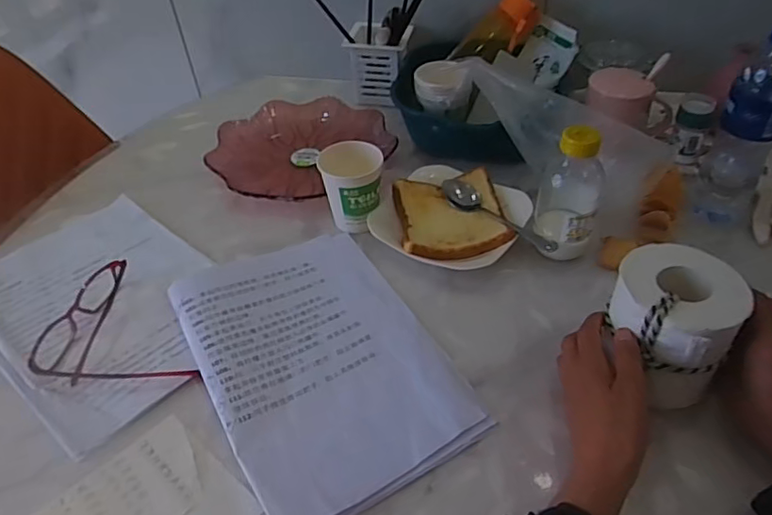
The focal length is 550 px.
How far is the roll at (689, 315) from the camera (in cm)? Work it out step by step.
Opposite edges: (671, 242), (671, 409)
Real span across the view ≈ 13.8 cm
Apparent span = 409 - 242 = 167 px
Distance = focal length * real span / apparent span = 550 * 13.8 / 167 = 45.4 cm
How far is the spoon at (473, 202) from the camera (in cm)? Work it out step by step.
Opposite edges: (444, 181), (551, 252)
Real span across the view ≈ 14.4 cm
Apparent span = sqrt((551 - 444)^2 + (252 - 181)^2) = 128 px
Distance = focal length * real span / apparent span = 550 * 14.4 / 128 = 61.9 cm
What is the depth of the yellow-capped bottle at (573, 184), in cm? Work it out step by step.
Opposite edges: (585, 125), (555, 260)
Real span across the view ≈ 14.1 cm
Apparent span = sqrt((585 - 555)^2 + (260 - 125)^2) = 138 px
Distance = focal length * real span / apparent span = 550 * 14.1 / 138 = 56.2 cm
